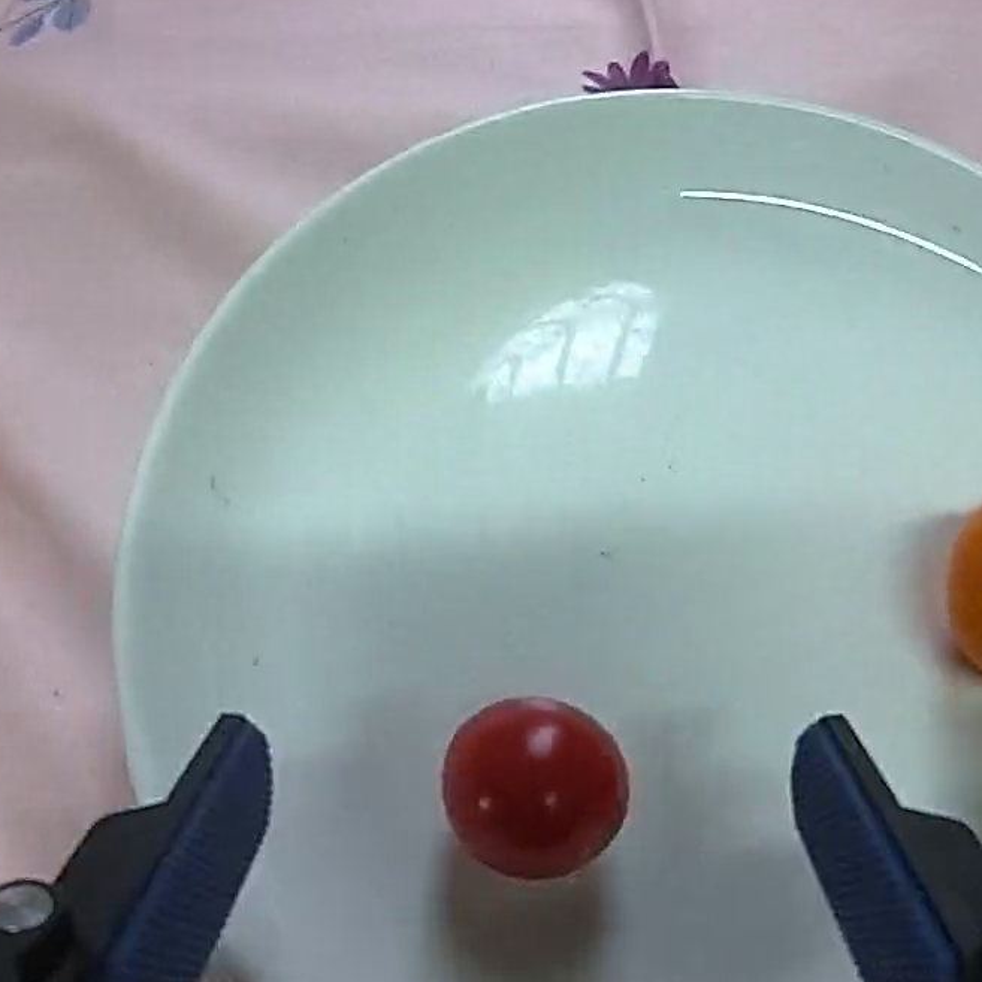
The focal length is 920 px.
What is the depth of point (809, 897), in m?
0.155
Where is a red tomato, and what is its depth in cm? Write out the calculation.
Location: (532, 789)
Edges: (441, 789), (630, 789)
Size in the image = 630 - 441 = 189 px
Real size: about 3.0 cm
Depth = focal length * real size / size in the image = 920 * 3.0 / 189 = 14.6 cm
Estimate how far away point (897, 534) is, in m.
0.194
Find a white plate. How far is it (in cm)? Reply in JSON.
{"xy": [677, 287], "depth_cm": 22.1}
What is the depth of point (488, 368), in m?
0.209
